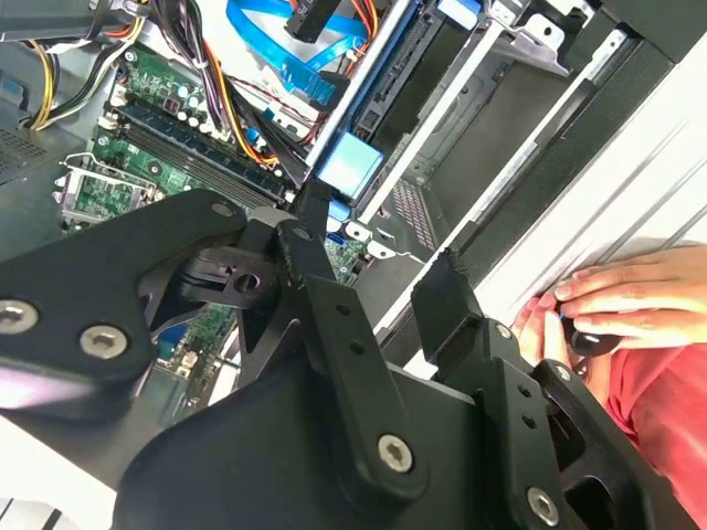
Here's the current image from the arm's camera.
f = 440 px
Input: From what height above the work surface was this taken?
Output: 358 mm
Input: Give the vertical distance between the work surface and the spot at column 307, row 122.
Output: 53 mm
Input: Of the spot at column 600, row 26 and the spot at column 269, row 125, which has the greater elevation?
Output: the spot at column 600, row 26
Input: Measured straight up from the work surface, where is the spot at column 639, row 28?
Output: 171 mm
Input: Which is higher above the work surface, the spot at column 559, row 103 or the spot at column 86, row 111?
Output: the spot at column 559, row 103
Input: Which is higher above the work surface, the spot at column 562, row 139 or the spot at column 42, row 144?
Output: the spot at column 562, row 139
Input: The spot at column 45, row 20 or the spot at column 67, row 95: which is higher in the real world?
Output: the spot at column 45, row 20
